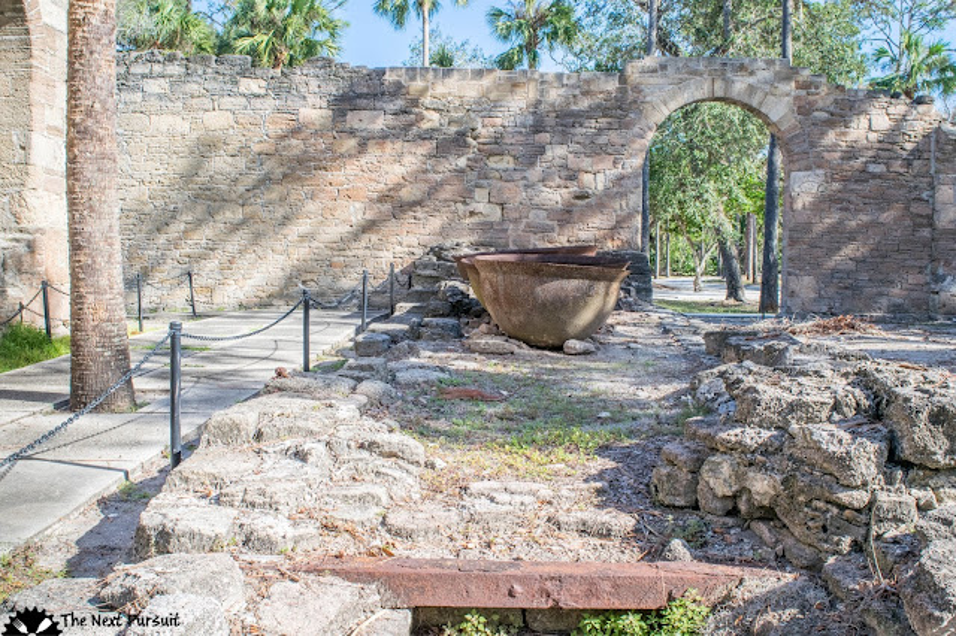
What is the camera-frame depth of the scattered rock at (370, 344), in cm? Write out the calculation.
Opposite edges: (354, 343), (391, 343)
Physical size across the view ≈ 35.2 cm
Apparent size = 391 − 354 = 37 px
Focal length ≈ 770 px
Depth = focal length × physical size / apparent size = 770 × 35.2 / 37 = 732.5 cm
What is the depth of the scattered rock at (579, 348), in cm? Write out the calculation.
Opposite edges: (562, 347), (596, 347)
Physical size across the view ≈ 31.0 cm
Apparent size = 596 − 562 = 34 px
Depth = focal length × physical size / apparent size = 770 × 31.0 / 34 = 702.1 cm
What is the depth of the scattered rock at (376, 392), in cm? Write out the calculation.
Opposite edges: (357, 385), (396, 398)
Physical size across the view ≈ 26.6 cm
Apparent size = √((396 − 357)² + (398 − 385)²) = 41 px
Depth = focal length × physical size / apparent size = 770 × 26.6 / 41 = 499.6 cm
